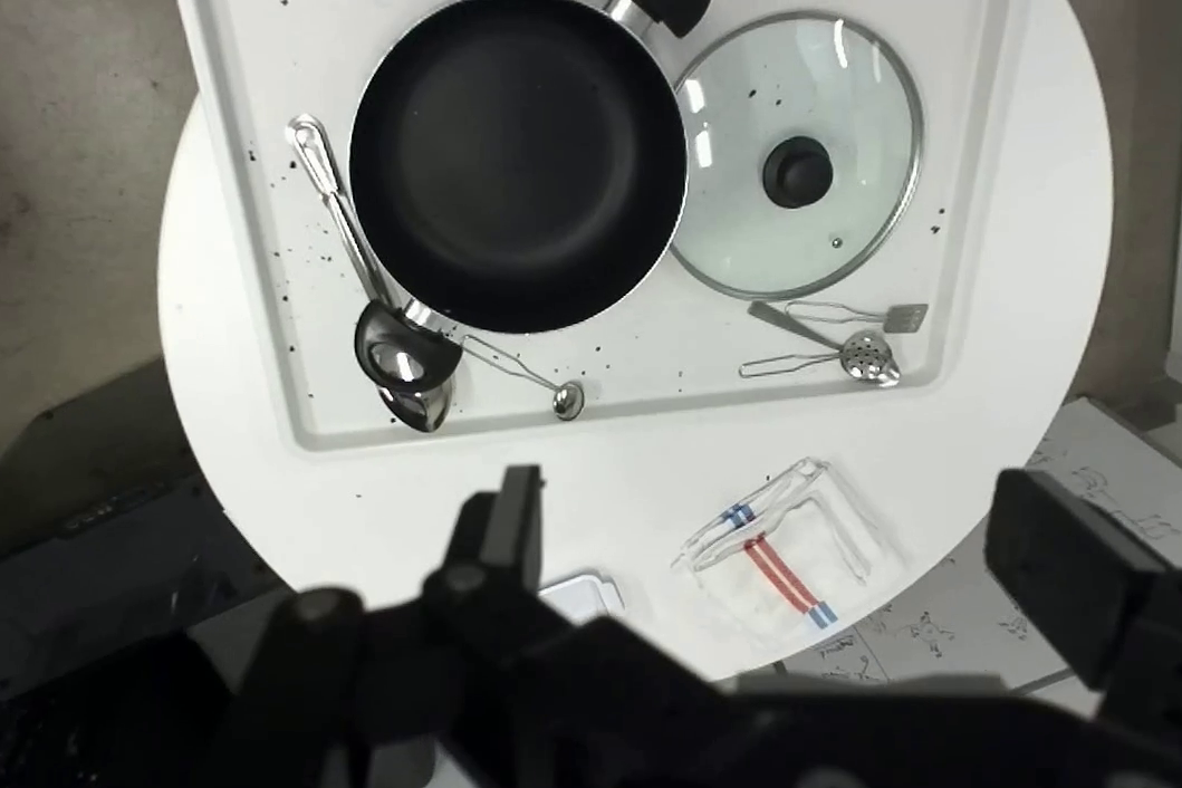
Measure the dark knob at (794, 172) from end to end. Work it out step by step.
Physical span ≈ 5.8 cm
Edge pixels: (762, 184), (829, 161)
Span in pixels = √((829 − 762)² + (184 − 161)²) = 71 px
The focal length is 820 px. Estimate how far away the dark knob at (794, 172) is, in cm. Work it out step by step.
Depth = focal length × physical span / span in pixels = 820 × 5.8 / 71 = 67.0 cm
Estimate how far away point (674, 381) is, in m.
0.799
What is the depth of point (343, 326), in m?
0.727
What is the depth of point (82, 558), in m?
1.136
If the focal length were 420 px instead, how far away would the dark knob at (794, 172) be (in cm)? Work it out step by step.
Depth = focal length × physical span / span in pixels = 420 × 5.8 / 71 = 34.3 cm
